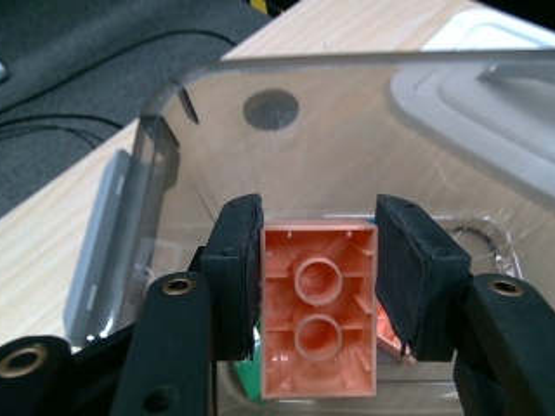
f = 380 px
Query: Where along the depth axis is the salmon brick at [318, 319], counting from the camera? [cm] Return JSON.
Result: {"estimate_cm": 9}
Query: Work out how far the spot at pixel [422, 87] is from the camera's viewpoint. [cm] Return JSON.
Result: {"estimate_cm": 19}
Query: What's the distance to the spot at pixel [517, 188] from the camera position? [cm] Return JSON.
Result: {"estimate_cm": 28}
Query: How far from the camera would you say the spot at pixel [30, 39] is? [cm] Return JSON.
Result: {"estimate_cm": 144}
